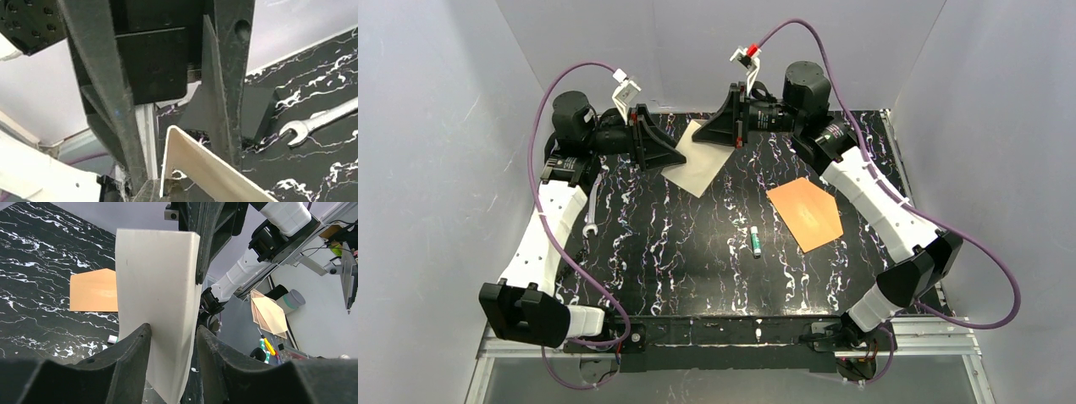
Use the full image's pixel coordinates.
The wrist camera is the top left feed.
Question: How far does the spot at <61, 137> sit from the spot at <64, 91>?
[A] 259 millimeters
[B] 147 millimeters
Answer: [B]

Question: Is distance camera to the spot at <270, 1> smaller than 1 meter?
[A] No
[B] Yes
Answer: [B]

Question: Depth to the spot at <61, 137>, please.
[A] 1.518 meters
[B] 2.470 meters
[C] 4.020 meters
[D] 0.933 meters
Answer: [D]

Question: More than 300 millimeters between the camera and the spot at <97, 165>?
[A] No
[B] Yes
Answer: [B]

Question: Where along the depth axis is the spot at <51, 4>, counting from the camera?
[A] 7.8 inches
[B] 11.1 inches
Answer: [B]

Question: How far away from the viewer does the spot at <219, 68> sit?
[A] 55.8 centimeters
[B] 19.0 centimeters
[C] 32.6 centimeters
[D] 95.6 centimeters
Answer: [B]

